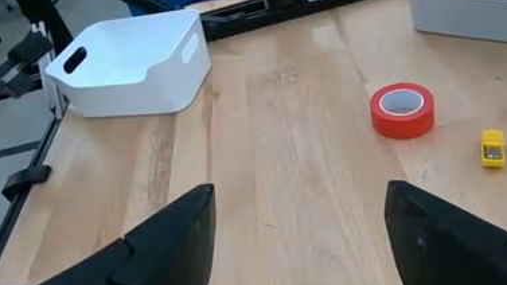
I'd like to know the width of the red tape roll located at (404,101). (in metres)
0.058
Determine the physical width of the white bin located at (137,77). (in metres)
0.210
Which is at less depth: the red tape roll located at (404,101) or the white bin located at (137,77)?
red tape roll
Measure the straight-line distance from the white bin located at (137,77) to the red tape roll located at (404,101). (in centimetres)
32.1
